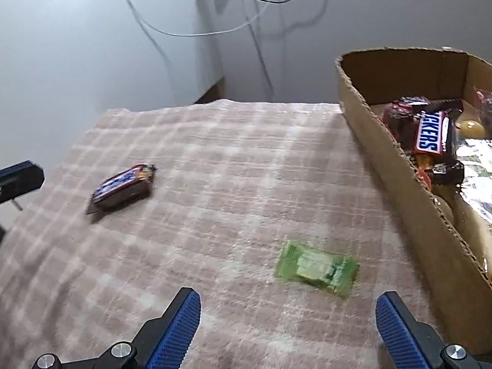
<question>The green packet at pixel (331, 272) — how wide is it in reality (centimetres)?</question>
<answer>2.2</answer>
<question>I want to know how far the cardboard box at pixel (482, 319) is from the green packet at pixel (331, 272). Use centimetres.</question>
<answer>9.1</answer>
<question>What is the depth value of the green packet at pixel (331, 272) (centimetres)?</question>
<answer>16.3</answer>
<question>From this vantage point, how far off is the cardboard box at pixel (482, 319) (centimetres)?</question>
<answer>8.9</answer>
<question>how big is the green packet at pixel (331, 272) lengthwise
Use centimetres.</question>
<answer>4.9</answer>
